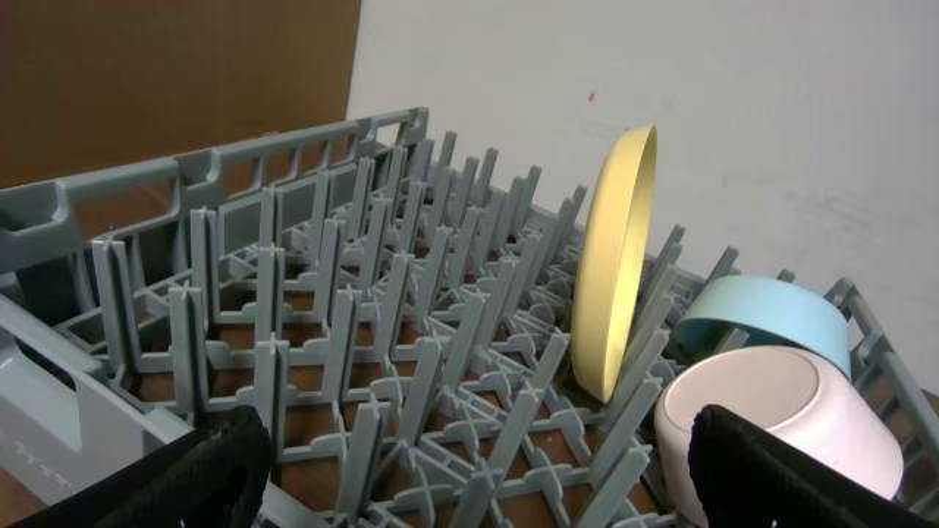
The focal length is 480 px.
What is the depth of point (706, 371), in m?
0.289
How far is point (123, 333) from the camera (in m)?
0.258
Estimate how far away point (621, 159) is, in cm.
26.2
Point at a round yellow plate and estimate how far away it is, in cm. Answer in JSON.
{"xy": [621, 210], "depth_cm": 24.4}
